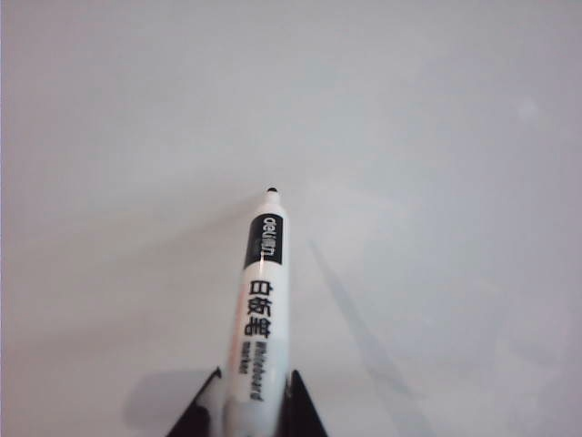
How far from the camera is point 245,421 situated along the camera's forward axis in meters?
0.08

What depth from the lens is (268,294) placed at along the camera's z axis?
4.85 inches

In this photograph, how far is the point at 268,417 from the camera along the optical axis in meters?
0.08

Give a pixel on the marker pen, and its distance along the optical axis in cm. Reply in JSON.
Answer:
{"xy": [262, 301], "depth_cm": 12.0}

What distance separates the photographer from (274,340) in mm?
110

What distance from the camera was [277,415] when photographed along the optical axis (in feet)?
0.27

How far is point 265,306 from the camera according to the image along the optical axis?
0.12m

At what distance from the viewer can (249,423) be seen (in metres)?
0.08

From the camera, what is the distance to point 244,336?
4.34 inches
